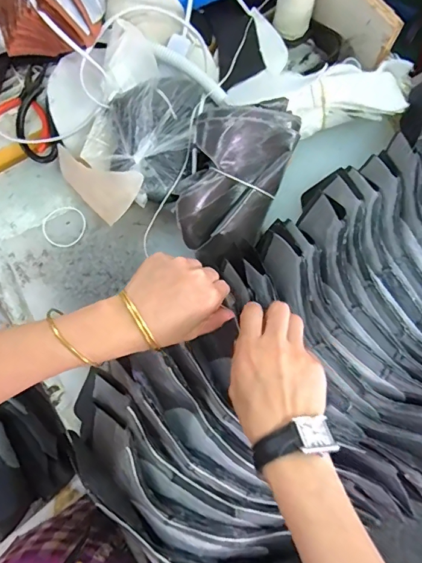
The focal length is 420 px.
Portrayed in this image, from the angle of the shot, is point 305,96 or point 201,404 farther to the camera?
point 305,96

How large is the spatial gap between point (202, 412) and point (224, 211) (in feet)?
0.690

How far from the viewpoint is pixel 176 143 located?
1.553ft

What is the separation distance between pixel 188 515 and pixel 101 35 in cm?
50.2

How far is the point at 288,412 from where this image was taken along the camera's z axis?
1.037ft

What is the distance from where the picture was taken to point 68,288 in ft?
1.553

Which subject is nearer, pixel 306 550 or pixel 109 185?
pixel 306 550

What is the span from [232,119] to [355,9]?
22.7 centimetres

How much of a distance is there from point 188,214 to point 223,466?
254 mm

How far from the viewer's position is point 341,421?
39.0 centimetres

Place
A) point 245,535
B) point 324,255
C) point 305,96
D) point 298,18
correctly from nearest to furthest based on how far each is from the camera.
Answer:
point 245,535, point 324,255, point 305,96, point 298,18

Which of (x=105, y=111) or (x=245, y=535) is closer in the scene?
(x=245, y=535)

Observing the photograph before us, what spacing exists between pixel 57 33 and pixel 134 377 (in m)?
0.362

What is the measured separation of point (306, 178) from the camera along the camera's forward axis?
19.71 inches

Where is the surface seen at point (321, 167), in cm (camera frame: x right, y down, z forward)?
(13.3, -13.7, 50.6)

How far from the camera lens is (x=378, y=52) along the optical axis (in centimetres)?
50.1

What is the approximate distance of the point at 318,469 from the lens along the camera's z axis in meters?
0.294

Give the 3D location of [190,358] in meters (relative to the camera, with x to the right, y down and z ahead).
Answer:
(-0.020, 0.073, 0.396)

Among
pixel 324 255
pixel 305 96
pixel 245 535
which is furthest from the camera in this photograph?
pixel 305 96

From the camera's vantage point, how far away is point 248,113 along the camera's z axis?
430mm

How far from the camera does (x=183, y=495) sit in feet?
1.243

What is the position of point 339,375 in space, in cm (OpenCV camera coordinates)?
(12.3, 9.0, 40.2)

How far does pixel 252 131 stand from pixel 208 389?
0.262 m
